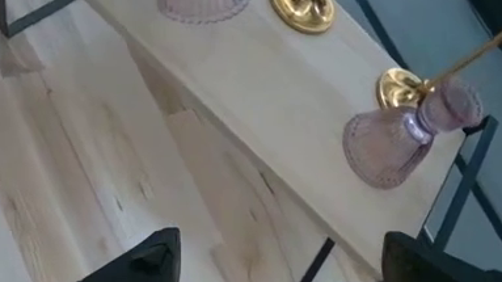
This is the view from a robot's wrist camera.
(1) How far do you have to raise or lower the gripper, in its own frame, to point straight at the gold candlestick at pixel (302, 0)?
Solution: 66 mm up
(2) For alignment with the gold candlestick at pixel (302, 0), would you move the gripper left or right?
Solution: right
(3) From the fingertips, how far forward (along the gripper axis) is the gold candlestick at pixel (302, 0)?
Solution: approximately 310 mm
